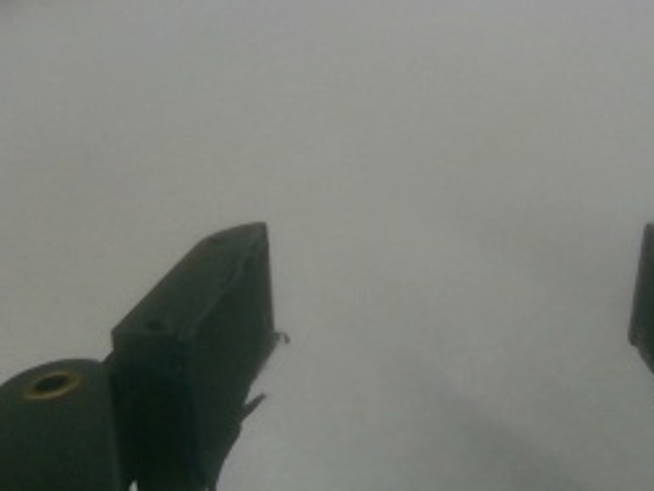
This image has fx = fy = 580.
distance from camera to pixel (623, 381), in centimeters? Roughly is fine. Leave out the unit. 15
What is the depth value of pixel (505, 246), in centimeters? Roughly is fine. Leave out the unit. 18
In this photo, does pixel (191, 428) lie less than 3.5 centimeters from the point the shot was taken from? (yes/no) No.
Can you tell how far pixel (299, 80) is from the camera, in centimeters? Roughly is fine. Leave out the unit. 26
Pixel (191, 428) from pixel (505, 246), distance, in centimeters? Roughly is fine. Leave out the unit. 14
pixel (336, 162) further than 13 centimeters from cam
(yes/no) Yes.
